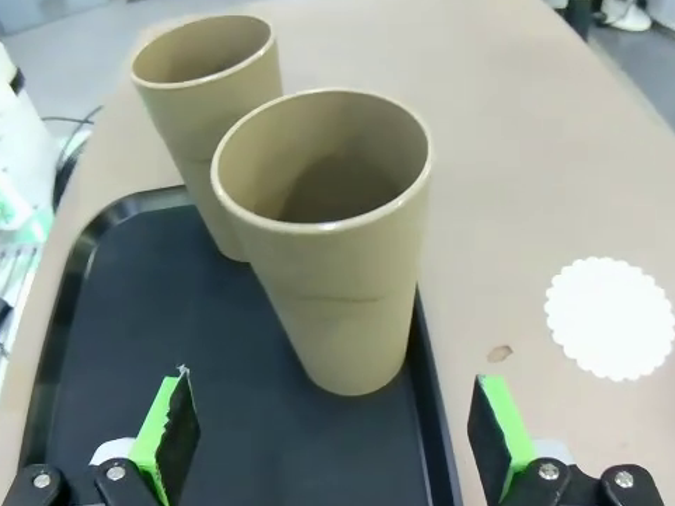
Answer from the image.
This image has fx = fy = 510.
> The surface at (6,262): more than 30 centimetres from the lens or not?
yes
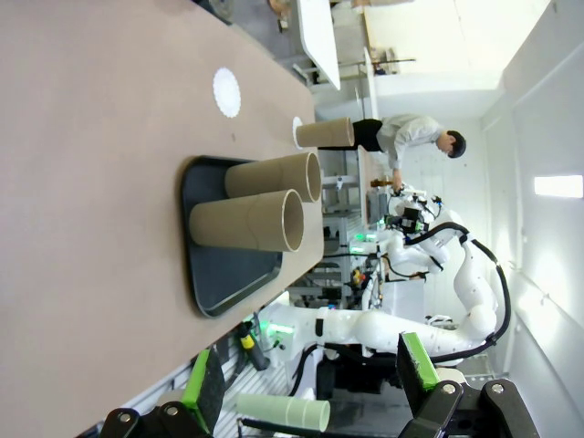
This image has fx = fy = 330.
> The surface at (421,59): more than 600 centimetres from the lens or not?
no
